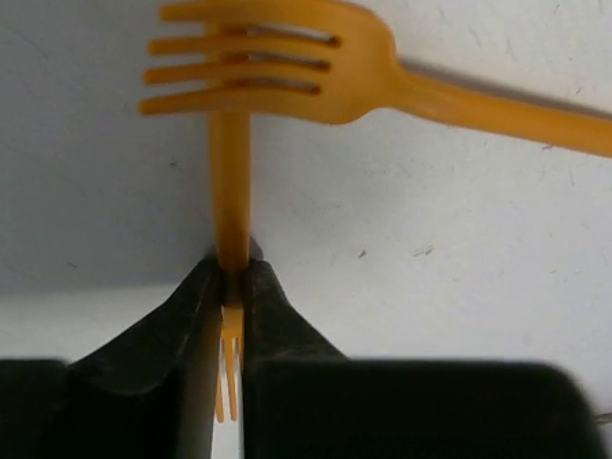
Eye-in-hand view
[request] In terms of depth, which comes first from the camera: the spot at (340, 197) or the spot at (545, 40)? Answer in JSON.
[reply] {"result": "spot at (545, 40)"}
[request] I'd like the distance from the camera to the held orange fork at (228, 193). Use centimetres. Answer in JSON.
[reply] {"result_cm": 12.2}
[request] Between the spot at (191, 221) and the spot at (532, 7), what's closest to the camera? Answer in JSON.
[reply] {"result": "spot at (532, 7)"}
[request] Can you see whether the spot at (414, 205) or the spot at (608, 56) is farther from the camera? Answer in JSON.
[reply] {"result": "spot at (414, 205)"}
